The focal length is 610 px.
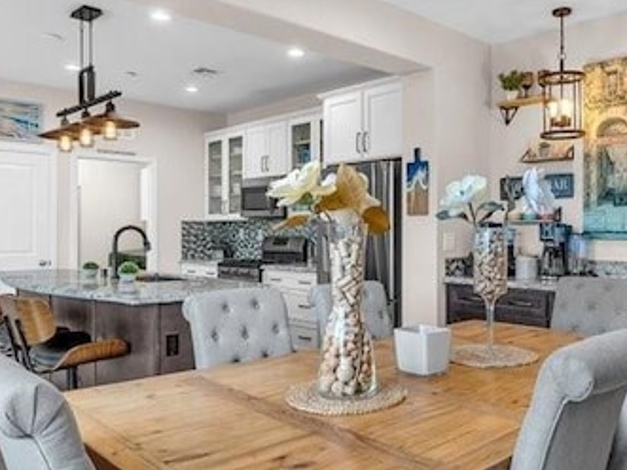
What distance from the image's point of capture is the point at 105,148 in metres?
6.86

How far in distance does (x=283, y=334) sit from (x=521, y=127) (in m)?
2.69

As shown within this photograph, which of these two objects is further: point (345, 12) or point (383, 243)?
point (383, 243)

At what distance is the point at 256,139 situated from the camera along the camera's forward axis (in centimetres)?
661

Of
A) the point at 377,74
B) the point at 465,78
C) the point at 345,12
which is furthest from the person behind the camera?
the point at 377,74

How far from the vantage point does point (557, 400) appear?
1.14 m

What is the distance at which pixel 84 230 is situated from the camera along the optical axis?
887 centimetres

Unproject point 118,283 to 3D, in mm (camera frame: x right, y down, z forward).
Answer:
(-1256, 318, 4145)

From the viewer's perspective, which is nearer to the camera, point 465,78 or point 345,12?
point 345,12

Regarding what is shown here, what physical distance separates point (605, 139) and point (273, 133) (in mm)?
3411

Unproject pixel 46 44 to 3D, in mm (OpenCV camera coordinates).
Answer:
(-2018, -1454, 4938)

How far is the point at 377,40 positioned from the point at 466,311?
6.11 ft

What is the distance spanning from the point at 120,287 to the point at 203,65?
7.92 feet

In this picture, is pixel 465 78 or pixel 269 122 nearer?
pixel 465 78

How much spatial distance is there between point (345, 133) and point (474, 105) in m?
1.10

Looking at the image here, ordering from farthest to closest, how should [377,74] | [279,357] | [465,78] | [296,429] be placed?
1. [377,74]
2. [465,78]
3. [279,357]
4. [296,429]

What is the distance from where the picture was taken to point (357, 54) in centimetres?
384

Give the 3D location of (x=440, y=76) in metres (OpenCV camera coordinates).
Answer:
(0.89, -1.09, 4.19)

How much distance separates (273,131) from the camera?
6.37 metres

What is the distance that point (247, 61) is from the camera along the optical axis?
5.32m

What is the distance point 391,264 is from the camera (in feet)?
14.6

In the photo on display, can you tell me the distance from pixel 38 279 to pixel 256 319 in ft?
8.72

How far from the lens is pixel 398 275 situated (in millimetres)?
4428
